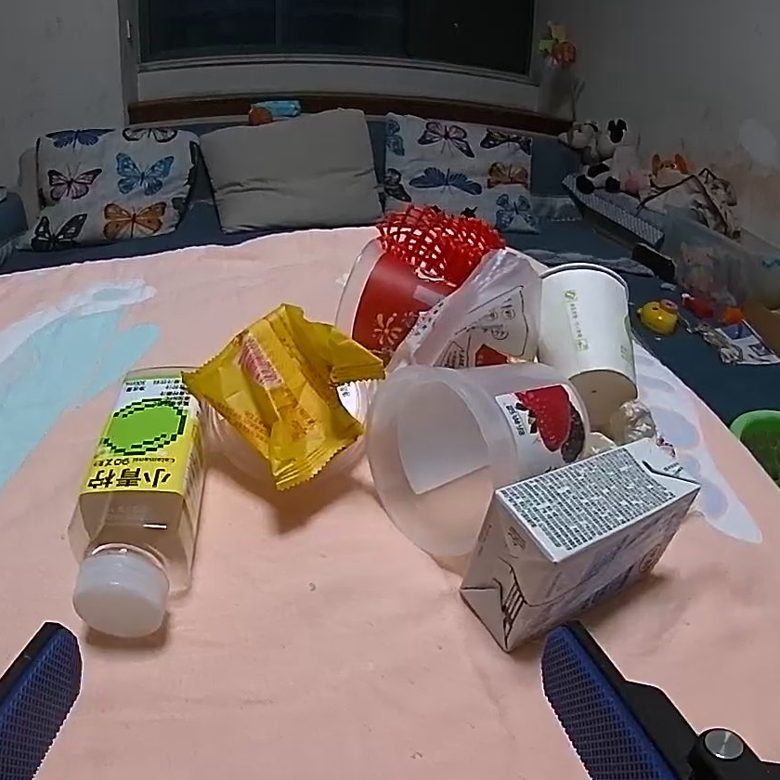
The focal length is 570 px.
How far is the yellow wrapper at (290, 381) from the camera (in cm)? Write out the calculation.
Physical size ≈ 8.8 cm
Endpoints: (244, 329), (348, 447)
Apparent size = √((348 - 244)² + (447 - 329)²) = 157 px
Depth = focal length · physical size / apparent size = 570 · 8.8 / 157 = 31.9 cm
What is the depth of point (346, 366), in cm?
29.7
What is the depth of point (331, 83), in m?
2.323
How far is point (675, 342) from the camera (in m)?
1.209
